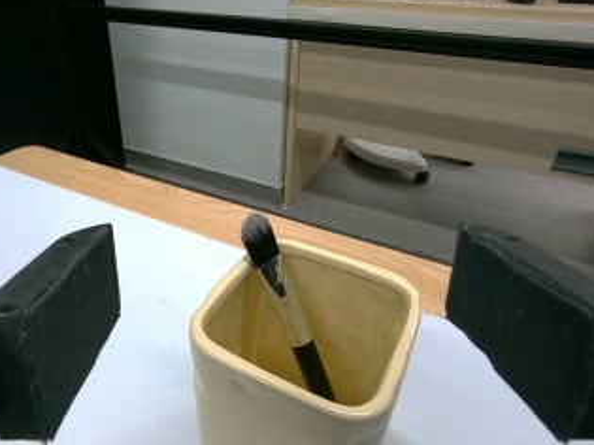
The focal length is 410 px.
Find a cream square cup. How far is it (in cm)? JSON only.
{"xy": [259, 408], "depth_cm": 14.7}
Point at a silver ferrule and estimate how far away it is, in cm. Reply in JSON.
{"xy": [283, 296], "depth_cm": 19.8}
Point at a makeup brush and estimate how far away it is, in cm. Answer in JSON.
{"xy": [259, 238], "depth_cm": 19.2}
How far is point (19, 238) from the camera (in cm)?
39.4
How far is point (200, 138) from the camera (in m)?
1.661
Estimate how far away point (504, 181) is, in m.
1.783
